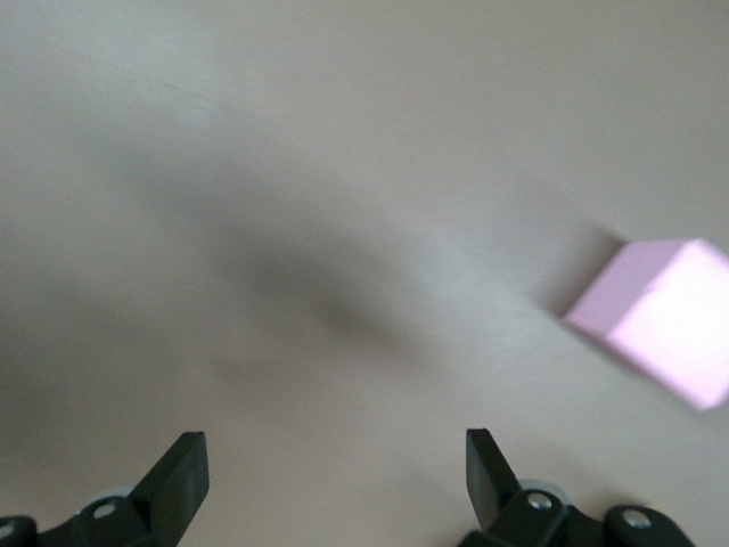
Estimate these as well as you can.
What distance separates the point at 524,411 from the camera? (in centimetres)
27.5
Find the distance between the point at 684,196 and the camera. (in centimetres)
26.7
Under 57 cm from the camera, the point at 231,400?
Yes.
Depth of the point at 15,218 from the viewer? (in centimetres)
29.2
